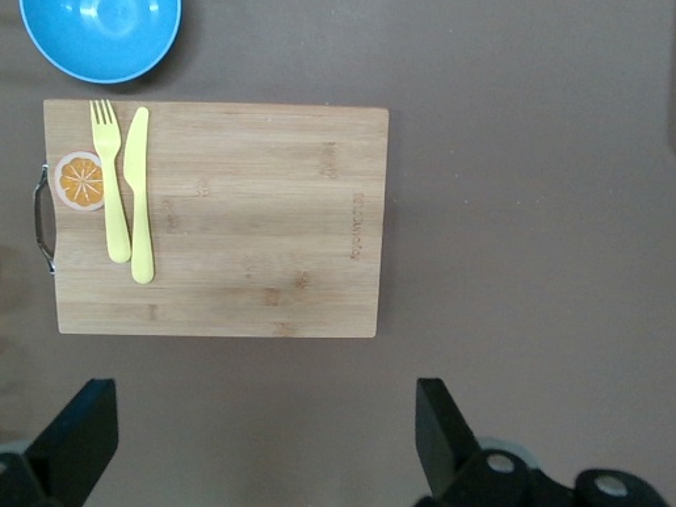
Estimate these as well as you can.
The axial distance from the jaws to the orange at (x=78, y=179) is 32.8 cm.
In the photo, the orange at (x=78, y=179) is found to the left of the gripper.
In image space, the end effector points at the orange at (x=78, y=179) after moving up.
